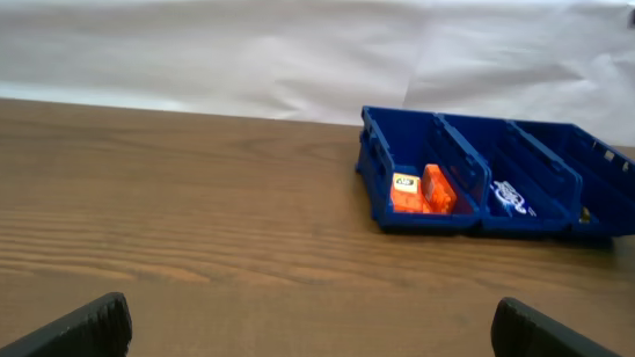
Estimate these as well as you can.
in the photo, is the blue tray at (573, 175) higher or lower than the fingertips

Higher

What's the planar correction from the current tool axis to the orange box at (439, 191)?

Right 12.4 cm and down 11.1 cm

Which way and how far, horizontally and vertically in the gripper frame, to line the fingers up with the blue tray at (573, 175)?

Right 25.5 cm and down 9.0 cm

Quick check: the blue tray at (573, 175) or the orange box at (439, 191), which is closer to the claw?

The orange box

